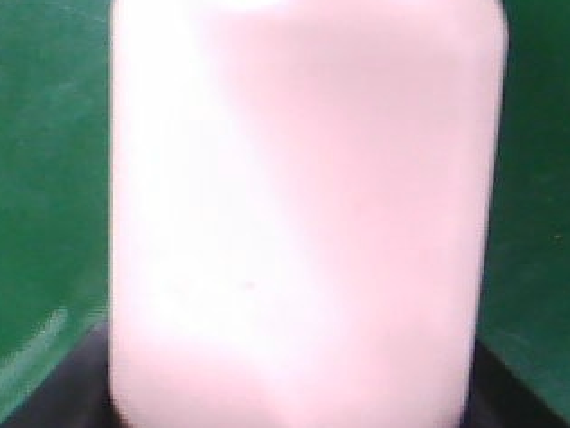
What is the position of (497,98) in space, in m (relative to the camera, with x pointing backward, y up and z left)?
(-0.096, 0.013, -0.023)

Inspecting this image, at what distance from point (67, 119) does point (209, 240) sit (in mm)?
142

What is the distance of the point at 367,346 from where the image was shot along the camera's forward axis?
93mm

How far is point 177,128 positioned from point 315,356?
2.7 cm

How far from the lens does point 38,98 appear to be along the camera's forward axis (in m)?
0.221

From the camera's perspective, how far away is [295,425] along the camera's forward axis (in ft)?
0.310

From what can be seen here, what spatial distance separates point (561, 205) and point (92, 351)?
0.464 ft

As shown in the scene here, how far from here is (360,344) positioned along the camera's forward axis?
93mm

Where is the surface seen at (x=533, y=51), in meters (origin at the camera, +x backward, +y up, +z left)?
(-0.205, 0.038, -0.057)

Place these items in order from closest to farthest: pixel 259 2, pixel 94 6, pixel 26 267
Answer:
pixel 259 2 → pixel 94 6 → pixel 26 267

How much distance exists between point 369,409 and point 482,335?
5.69 inches

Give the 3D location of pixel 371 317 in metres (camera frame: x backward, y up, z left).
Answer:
(-0.093, -0.011, -0.009)

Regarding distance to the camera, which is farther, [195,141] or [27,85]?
[27,85]

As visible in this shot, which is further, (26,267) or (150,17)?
(26,267)

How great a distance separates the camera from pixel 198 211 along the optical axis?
0.090 m

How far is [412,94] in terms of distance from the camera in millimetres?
88

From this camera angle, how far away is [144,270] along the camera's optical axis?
96mm

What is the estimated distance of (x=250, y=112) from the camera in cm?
8.6

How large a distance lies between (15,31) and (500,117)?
0.119m

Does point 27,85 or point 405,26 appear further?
point 27,85

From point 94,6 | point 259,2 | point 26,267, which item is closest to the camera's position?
point 259,2

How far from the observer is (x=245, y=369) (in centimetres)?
9.3
